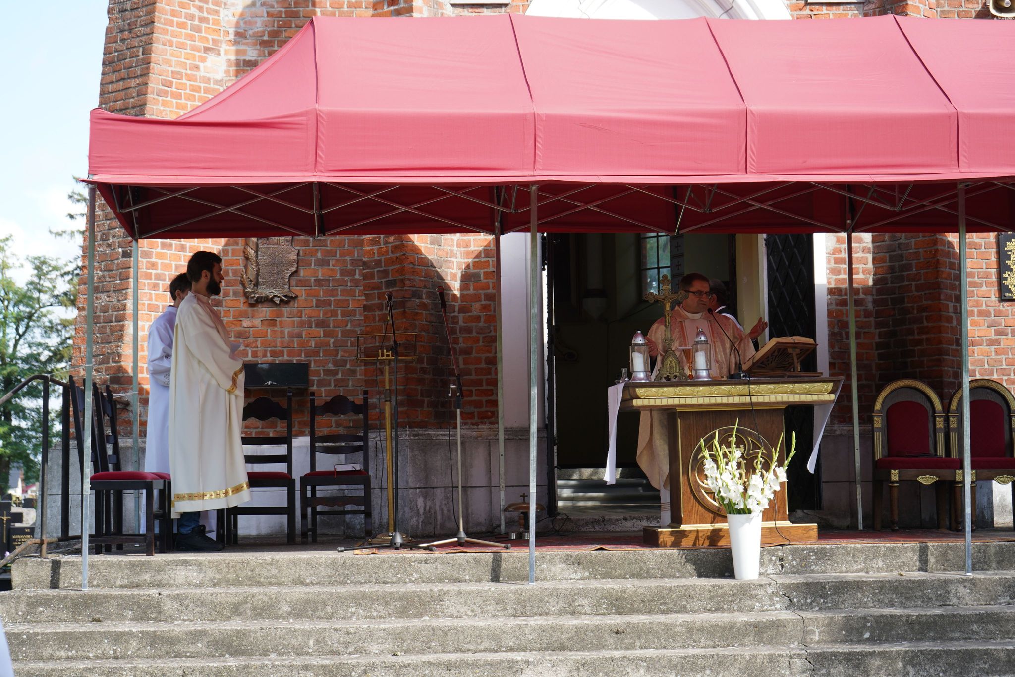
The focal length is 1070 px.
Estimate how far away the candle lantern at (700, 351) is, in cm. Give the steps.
Endpoints: (700, 327), (701, 380)
Actual span ≈ 32.3 cm
Span in the image = √((701 - 700)² + (380 - 327)²) = 53 px
Distance = focal length · actual span / span in the image = 1070 · 32.3 / 53 = 652.1 cm
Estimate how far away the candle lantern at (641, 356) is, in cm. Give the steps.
Endpoints: (639, 331), (640, 381)
Actual span ≈ 31.3 cm
Span in the image = √((640 - 639)² + (381 - 331)²) = 50 px
Distance = focal length · actual span / span in the image = 1070 · 31.3 / 50 = 669.8 cm
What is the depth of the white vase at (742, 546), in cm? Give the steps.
Endpoints: (744, 514), (746, 579)
Actual span ≈ 35.1 cm
Span in the image = √((746 - 744)² + (579 - 514)²) = 65 px
Distance = focal length · actual span / span in the image = 1070 · 35.1 / 65 = 577.8 cm
